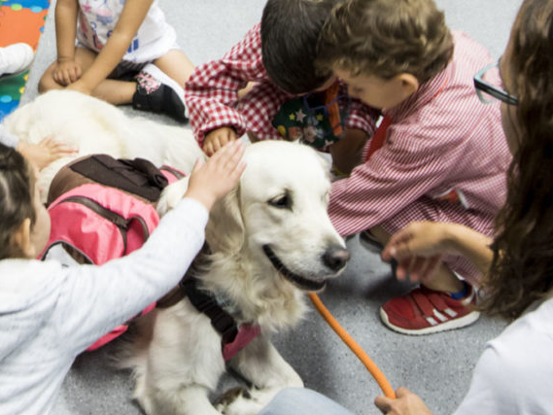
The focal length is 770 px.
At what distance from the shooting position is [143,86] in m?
2.38

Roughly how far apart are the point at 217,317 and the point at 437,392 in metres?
0.56

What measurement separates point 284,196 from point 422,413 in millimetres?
471

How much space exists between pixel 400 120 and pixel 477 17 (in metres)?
1.25

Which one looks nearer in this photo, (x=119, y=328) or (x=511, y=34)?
(x=511, y=34)

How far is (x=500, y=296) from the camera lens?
3.09ft

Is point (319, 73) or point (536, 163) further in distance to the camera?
point (319, 73)

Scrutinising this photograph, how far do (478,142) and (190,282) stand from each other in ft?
2.29

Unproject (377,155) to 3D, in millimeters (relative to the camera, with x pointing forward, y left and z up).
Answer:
(1741, -225, 117)

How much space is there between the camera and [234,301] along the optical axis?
5.11 ft

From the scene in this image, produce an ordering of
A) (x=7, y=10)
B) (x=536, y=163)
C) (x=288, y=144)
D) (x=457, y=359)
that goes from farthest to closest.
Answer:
(x=7, y=10), (x=457, y=359), (x=288, y=144), (x=536, y=163)

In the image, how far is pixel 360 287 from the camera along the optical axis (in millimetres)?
1965

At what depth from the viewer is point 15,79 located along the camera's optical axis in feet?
8.00

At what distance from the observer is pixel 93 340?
123 cm

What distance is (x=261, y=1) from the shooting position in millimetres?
2798

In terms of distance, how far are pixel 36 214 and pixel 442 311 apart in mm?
1040

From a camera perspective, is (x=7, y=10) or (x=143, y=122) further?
(x=7, y=10)

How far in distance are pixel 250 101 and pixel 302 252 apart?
682 mm

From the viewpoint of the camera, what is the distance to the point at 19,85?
2.43 metres

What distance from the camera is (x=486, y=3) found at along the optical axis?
2.88 meters

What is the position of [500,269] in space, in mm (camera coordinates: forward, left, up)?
(959, -273, -77)

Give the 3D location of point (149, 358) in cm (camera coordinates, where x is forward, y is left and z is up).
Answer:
(163, 27, -32)

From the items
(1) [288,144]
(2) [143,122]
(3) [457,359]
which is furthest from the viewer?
(2) [143,122]
